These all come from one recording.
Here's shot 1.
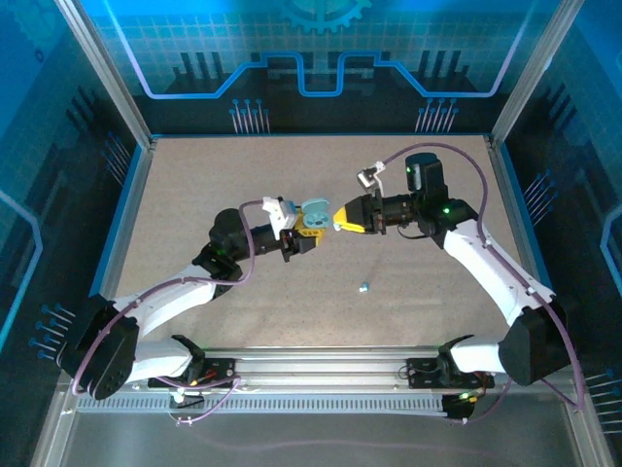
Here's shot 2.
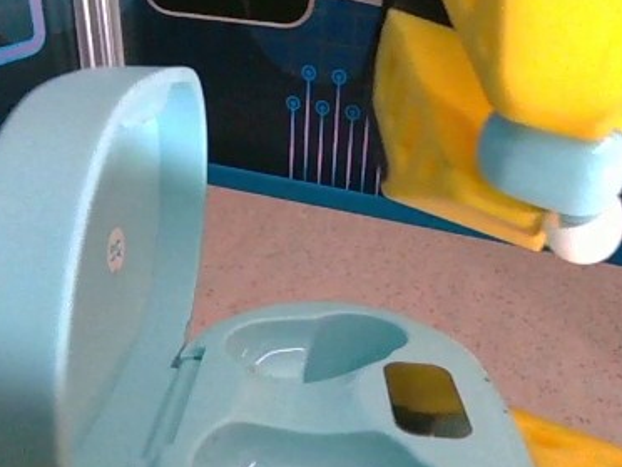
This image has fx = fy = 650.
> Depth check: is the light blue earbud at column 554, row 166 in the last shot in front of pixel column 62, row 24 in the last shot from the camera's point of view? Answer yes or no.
Yes.
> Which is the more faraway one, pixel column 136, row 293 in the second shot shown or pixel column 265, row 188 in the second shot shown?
Pixel column 265, row 188 in the second shot shown.
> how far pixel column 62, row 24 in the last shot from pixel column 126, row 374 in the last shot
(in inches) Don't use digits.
Thirty inches.
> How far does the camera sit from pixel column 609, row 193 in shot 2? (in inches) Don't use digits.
Three inches.
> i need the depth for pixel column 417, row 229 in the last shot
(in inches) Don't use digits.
Twenty-seven inches.
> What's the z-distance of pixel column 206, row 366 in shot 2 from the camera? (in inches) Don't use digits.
Three inches.
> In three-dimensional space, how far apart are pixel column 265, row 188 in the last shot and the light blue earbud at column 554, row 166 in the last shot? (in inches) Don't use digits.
Twenty-eight inches.
